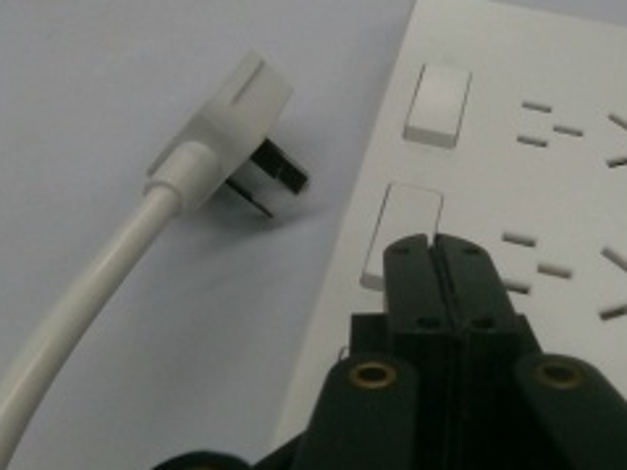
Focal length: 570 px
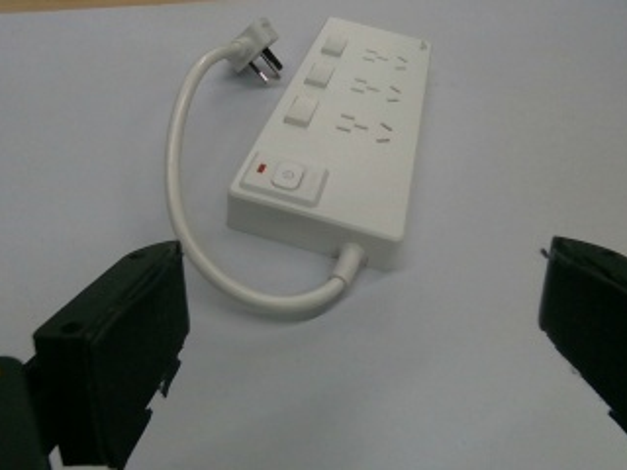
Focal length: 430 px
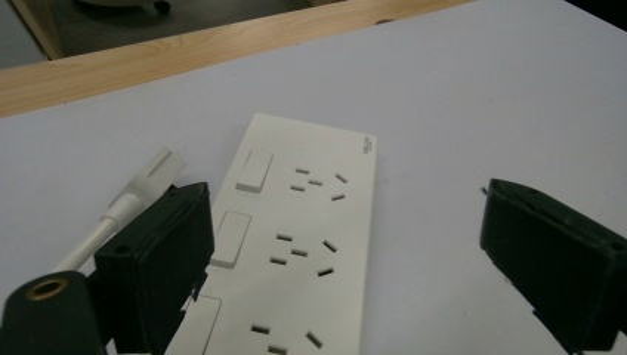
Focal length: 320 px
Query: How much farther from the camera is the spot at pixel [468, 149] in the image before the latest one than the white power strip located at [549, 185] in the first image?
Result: 15.0 centimetres
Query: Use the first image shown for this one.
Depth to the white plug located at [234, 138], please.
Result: 13.9 centimetres
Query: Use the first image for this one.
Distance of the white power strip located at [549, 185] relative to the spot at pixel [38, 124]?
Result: 15.8 centimetres
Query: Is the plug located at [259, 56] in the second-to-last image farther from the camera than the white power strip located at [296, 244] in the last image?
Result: yes
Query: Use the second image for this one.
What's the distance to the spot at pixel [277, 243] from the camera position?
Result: 21.5 centimetres
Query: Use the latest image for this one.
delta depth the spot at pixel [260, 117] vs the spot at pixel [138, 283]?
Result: 15.4 centimetres
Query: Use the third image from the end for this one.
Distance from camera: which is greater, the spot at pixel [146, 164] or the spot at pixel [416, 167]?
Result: the spot at pixel [146, 164]
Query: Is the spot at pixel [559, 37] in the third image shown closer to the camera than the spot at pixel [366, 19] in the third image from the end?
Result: no
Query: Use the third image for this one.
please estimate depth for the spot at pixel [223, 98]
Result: 25.8 centimetres
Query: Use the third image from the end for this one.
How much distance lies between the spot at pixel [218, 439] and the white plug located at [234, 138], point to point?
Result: 7.2 centimetres
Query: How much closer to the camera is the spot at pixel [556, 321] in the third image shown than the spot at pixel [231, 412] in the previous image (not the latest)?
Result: 8.9 centimetres
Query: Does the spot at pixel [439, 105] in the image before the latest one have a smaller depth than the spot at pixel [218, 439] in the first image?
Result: no
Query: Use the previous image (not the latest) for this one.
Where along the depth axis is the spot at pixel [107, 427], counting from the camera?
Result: 6.5 centimetres
